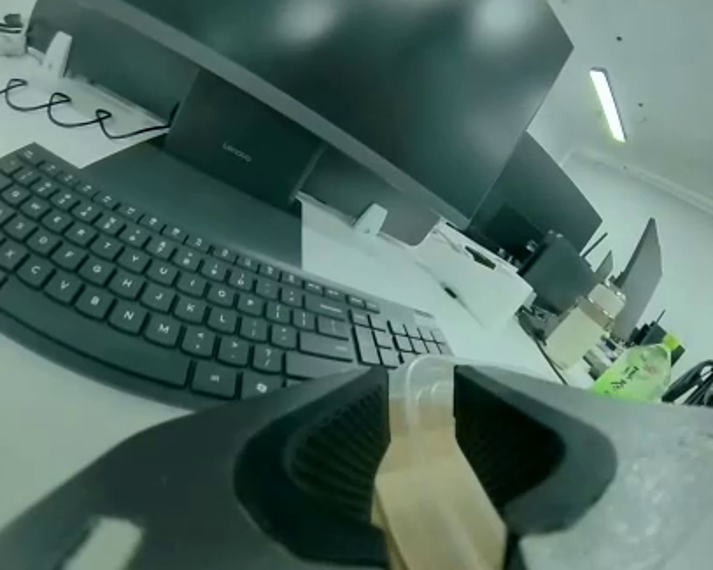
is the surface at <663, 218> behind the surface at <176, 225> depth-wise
Yes
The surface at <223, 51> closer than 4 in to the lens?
No
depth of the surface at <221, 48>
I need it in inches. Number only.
6.0
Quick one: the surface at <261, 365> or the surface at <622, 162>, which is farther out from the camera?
surface at <622, 162>
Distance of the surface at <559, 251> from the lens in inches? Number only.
25.5
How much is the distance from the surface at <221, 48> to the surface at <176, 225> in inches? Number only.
5.5
